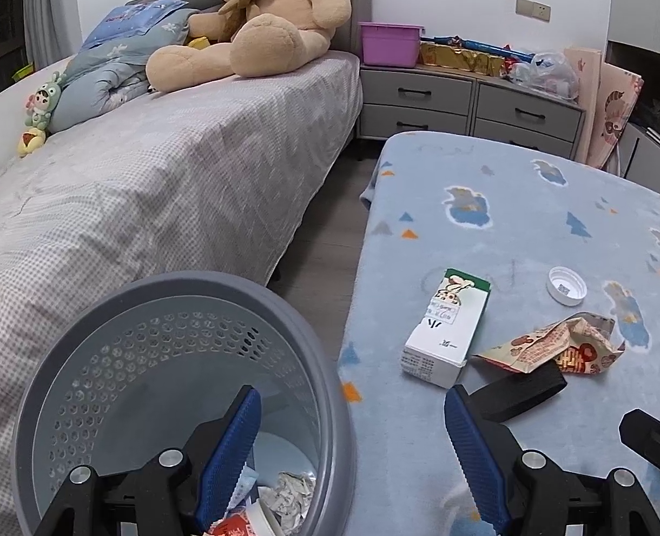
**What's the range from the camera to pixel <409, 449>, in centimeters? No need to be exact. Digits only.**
16

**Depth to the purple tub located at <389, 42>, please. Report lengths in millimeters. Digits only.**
1059

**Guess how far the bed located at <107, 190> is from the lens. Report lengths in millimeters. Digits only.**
337

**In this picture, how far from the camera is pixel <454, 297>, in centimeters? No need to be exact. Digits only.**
21

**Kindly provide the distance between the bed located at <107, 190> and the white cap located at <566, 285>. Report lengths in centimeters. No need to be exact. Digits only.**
51

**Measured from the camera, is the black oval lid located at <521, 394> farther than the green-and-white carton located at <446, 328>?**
no

